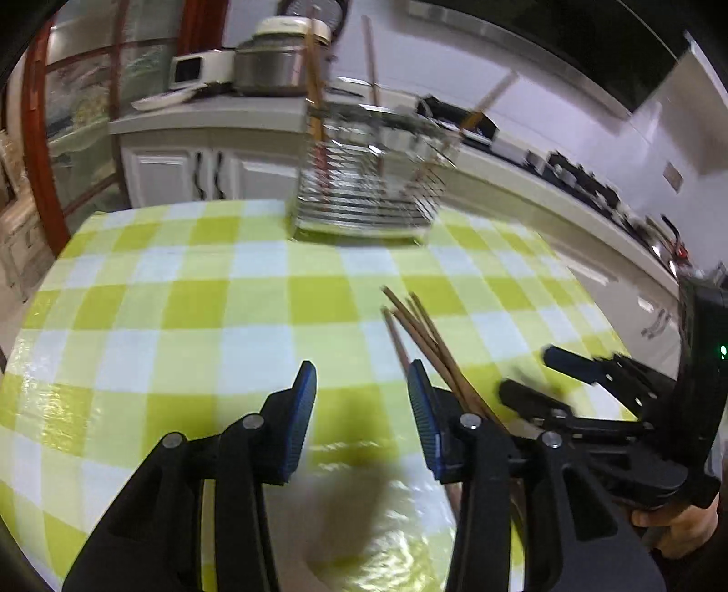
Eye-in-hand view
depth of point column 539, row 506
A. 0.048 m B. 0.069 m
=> A. 0.048 m
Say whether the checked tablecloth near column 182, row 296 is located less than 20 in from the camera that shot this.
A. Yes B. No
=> A. Yes
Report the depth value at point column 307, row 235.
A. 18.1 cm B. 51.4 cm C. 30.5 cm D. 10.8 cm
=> C. 30.5 cm
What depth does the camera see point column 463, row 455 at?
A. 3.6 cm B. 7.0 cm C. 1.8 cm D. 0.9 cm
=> B. 7.0 cm
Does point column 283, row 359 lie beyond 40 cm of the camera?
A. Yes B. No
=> B. No
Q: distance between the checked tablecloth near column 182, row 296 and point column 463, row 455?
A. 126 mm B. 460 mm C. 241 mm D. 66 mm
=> C. 241 mm
